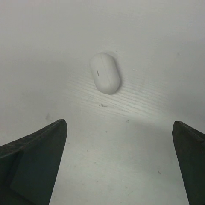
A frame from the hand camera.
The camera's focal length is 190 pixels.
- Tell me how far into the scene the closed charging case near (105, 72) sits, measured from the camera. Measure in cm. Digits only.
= 28.6
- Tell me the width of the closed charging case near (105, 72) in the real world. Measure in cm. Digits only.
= 4.1
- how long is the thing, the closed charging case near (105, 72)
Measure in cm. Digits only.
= 6.8
